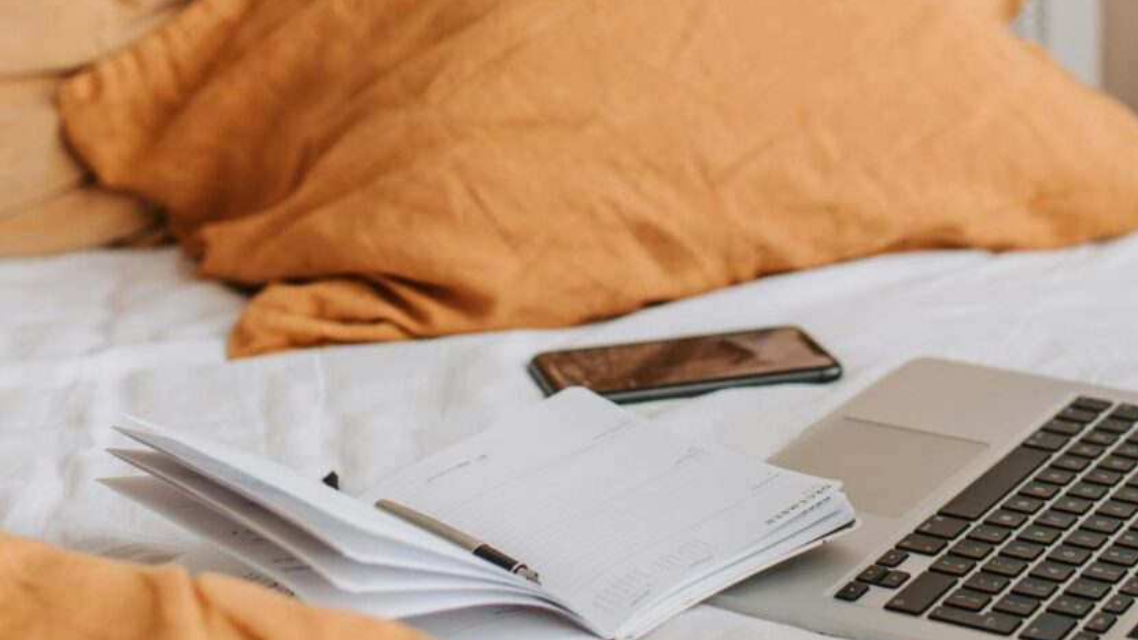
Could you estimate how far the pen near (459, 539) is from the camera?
1.031 m.
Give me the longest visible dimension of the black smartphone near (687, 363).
0.150 m.
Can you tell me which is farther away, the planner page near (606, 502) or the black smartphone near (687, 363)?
The black smartphone.
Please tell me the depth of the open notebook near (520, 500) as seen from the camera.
1.081 m.
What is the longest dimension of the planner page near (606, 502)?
0.193 m.
